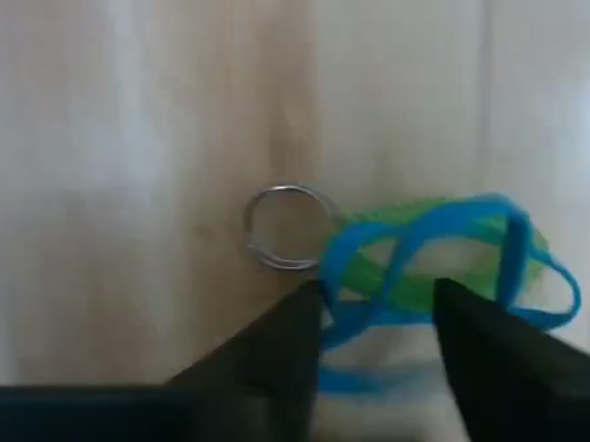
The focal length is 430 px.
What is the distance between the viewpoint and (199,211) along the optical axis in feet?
0.345

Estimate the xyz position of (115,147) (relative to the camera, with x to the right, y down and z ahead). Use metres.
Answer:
(-0.040, -0.016, 0.100)

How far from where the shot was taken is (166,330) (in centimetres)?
11.1

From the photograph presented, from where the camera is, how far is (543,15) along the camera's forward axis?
10.3 centimetres

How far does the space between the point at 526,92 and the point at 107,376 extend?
130 millimetres

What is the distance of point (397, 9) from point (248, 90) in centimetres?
4.1

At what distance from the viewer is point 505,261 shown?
0.352 ft

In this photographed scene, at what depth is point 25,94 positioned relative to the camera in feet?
0.316

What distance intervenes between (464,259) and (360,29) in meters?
0.065

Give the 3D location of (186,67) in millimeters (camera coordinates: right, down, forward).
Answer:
(-24, -34, 98)

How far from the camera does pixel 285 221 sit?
0.354 feet

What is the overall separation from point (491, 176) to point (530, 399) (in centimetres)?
6.7

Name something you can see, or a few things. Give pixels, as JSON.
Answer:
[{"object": "small metal key ring", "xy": [281, 226]}]

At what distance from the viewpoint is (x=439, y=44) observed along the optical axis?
0.335ft

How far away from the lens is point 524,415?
61mm
